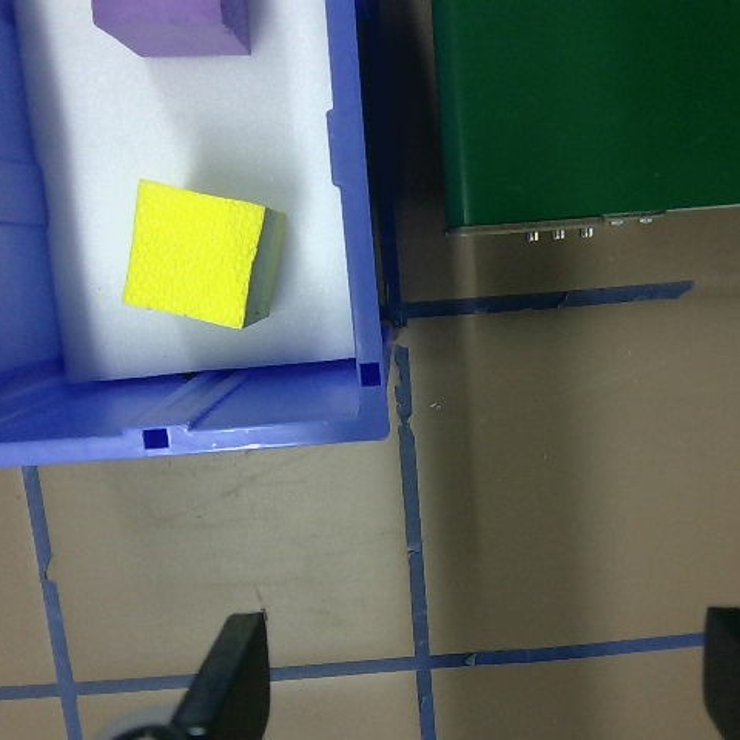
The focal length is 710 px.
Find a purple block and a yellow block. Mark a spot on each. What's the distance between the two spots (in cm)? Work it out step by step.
Purple block: at (171, 23), depth ≈ 33.0 cm
Yellow block: at (202, 255), depth ≈ 34.2 cm
Gap across the image ≈ 10.6 cm
Depth gap = 34.2 − 33.0 = 1.2 cm
Straight-line distance = √(gap across the image² + depth gap²) = √(10.6² + 1.2²) = 10.7 cm
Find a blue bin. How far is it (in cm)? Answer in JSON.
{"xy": [161, 424], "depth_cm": 30.8}
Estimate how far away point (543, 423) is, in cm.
45.6
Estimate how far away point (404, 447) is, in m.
0.457
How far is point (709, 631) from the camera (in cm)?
13.8
